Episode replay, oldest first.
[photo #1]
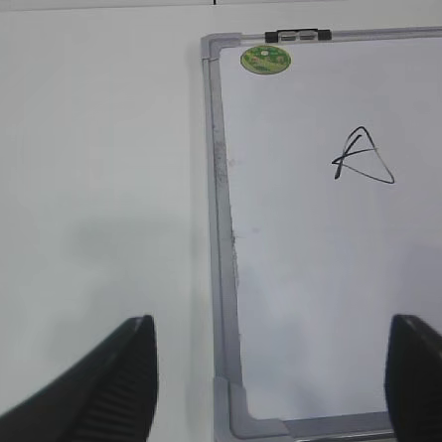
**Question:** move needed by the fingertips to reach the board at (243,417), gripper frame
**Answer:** 13 mm left, 118 mm down, 106 mm forward

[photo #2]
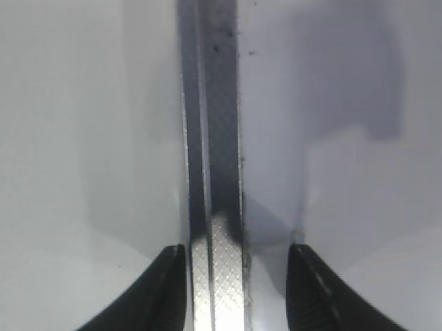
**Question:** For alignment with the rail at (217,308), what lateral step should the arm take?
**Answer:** 6 mm left

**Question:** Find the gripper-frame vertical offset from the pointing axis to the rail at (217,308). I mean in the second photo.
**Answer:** 10 mm down

